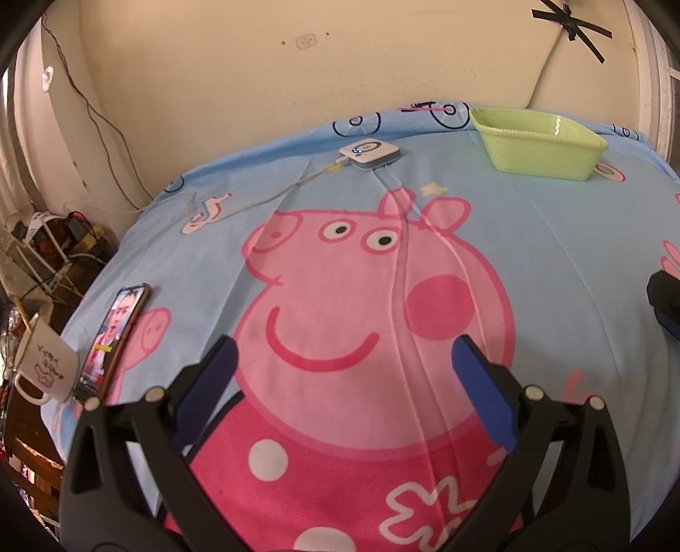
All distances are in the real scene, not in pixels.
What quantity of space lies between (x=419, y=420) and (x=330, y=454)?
0.146 feet

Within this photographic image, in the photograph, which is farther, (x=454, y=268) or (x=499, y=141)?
(x=499, y=141)

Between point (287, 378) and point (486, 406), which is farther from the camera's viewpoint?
point (287, 378)

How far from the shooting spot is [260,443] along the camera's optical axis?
0.363 feet

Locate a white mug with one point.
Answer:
(45,367)

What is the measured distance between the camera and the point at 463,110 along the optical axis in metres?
0.336

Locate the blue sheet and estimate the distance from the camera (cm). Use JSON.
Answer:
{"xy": [553, 255], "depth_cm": 14.4}

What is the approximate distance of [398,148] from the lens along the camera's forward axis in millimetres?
308

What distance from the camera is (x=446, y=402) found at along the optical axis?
105 mm

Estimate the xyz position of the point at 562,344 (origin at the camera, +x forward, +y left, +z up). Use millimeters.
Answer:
(101, -119, -41)

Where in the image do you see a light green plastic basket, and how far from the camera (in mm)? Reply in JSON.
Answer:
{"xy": [540, 145], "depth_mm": 189}

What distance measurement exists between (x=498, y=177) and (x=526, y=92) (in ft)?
0.928

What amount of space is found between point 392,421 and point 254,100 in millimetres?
514

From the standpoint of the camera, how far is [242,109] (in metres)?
0.405

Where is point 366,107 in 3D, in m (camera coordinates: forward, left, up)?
(0.390, -0.040, 0.281)

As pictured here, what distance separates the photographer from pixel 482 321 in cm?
12.9

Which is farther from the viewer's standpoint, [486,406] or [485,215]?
[485,215]

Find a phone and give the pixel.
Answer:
(113,340)

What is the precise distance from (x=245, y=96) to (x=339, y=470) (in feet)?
1.766

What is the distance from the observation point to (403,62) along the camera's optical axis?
0.323m

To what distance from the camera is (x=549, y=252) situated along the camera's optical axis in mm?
146
